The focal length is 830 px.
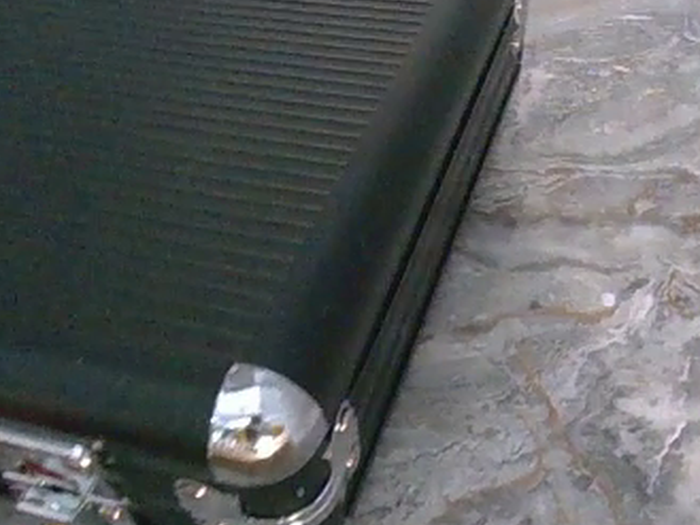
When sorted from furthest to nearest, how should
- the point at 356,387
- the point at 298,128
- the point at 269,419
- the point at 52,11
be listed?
the point at 52,11 > the point at 298,128 > the point at 356,387 > the point at 269,419

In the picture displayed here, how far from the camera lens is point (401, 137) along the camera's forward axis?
191mm

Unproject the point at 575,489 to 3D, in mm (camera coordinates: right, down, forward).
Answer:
(54, 55, 192)

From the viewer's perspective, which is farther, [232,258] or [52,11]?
[52,11]

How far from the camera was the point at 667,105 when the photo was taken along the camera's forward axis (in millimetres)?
296

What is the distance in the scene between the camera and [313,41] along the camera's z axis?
0.22 metres

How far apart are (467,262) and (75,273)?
0.390 ft

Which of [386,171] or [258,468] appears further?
[386,171]

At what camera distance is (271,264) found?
0.17m

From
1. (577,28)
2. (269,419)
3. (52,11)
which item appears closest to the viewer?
(269,419)

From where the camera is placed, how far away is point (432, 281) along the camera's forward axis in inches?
8.49

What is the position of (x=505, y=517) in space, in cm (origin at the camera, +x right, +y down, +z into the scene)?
(3.6, 6.0, 18.9)

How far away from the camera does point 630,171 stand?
0.891 feet

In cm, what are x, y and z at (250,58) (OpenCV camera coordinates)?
(-2.4, -5.1, 21.6)

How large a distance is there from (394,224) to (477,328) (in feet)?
0.20

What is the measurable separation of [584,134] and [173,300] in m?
0.18

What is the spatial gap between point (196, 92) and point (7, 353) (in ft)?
0.26

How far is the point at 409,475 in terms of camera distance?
0.20m

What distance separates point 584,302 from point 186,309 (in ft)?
0.40

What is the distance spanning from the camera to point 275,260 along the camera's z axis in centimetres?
16.5

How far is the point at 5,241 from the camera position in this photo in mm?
178

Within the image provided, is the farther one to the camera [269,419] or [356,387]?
[356,387]
